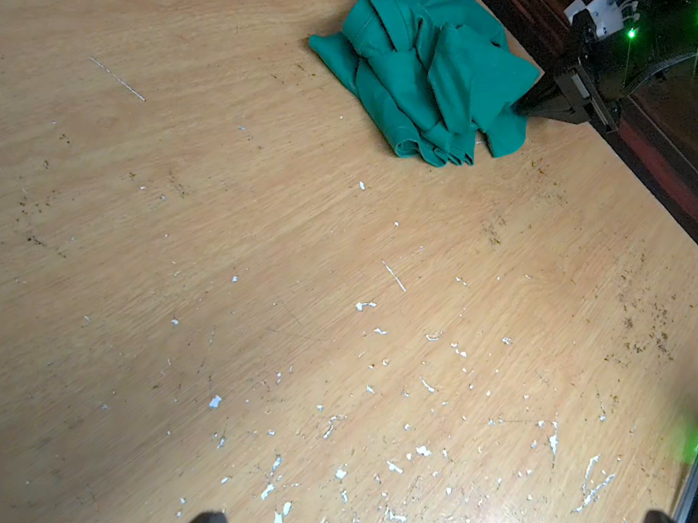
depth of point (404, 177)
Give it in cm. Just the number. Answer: 41.5
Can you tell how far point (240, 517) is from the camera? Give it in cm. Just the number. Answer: 25.6
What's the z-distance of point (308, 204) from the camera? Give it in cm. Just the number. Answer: 37.1
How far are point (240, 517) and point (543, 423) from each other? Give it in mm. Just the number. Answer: 241
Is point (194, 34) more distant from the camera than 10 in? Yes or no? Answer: Yes.
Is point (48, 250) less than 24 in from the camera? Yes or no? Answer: Yes.
